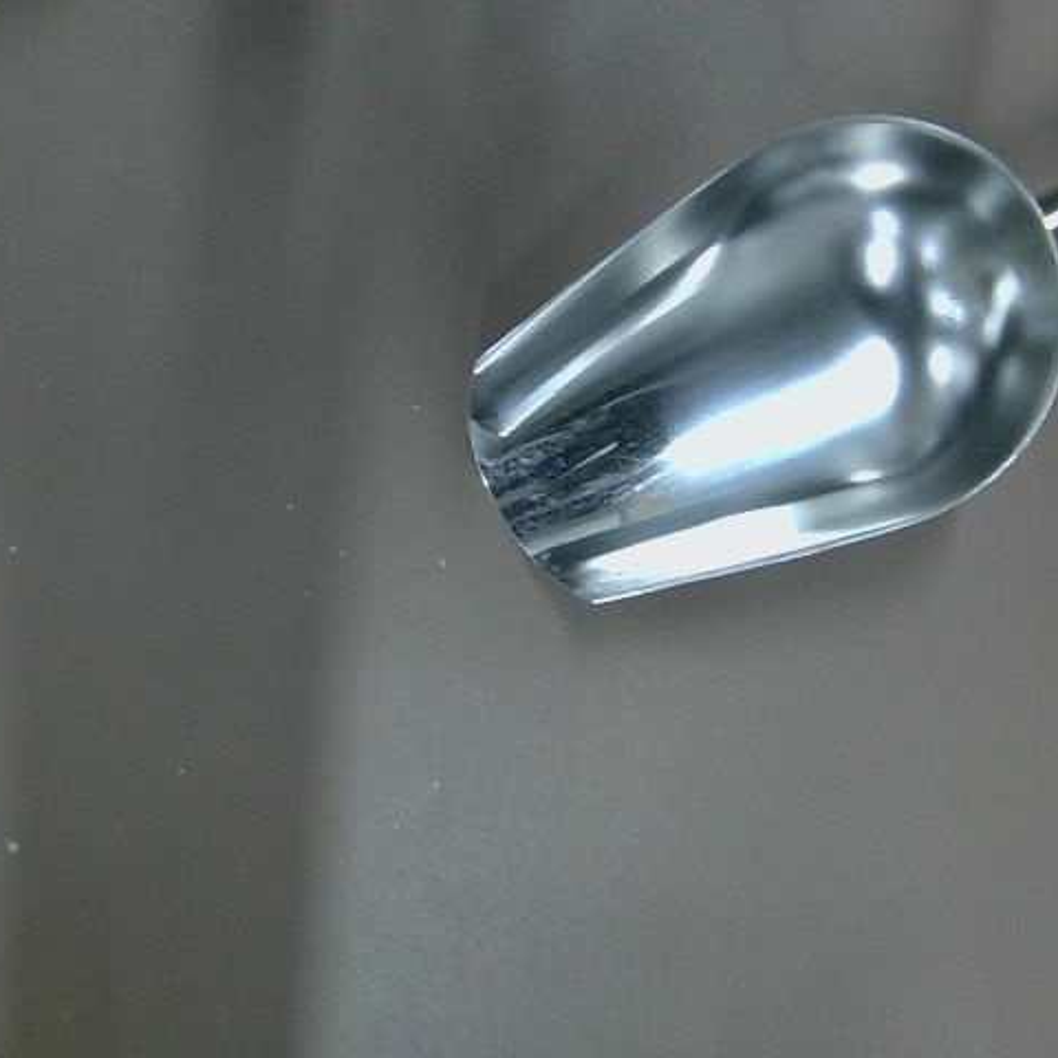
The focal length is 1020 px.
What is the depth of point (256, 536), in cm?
27.5
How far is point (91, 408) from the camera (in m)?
0.27
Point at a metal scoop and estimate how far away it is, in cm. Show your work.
Location: (816, 353)
Edge pixels: (792, 135), (988, 479)
Span in the image = √((988 − 792)² + (479 − 135)²) = 396 px
Real span ≈ 9.4 cm
Distance from the camera = focal length × real span ÷ span in the image = 1020 × 9.4 ÷ 396 = 24.2 cm
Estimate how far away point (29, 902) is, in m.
0.28
